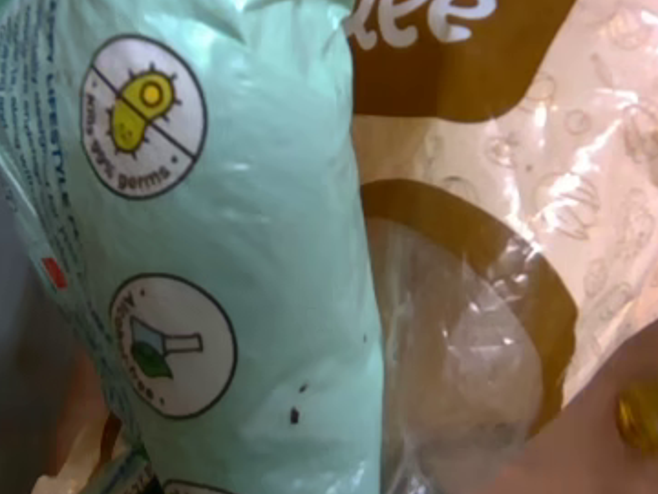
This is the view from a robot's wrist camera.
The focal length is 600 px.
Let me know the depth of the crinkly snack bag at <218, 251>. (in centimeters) 6.0 cm.
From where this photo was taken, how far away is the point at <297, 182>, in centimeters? 6.0 cm.
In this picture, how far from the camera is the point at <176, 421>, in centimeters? 6.6 cm.
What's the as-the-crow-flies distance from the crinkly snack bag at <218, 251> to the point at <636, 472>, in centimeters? 54.8 cm.
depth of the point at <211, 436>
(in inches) 2.6 in.
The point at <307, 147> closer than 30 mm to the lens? No.
